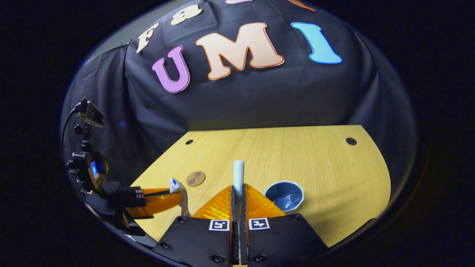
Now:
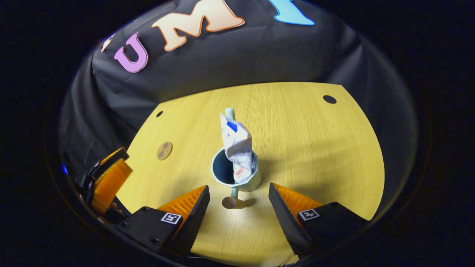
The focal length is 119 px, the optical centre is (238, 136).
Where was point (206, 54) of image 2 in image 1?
[246, 93]
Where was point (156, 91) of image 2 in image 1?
[189, 118]
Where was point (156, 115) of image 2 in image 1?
[185, 143]
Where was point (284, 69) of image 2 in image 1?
[314, 113]
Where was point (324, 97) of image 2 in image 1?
[347, 139]
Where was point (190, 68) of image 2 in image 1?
[229, 103]
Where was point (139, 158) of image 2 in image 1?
[165, 179]
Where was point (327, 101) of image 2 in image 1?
[349, 143]
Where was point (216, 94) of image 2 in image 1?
[250, 133]
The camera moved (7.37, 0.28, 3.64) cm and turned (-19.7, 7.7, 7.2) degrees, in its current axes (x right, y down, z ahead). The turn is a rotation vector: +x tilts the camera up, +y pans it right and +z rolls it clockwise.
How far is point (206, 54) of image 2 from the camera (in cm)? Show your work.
Match in image 1: (246, 93)
Lens distortion: too large to triangulate
Depth by eye ≈ 39.5 cm
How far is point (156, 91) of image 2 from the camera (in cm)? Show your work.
Match in image 1: (189, 118)
Lens distortion: too large to triangulate
Depth by eye ≈ 52.8 cm
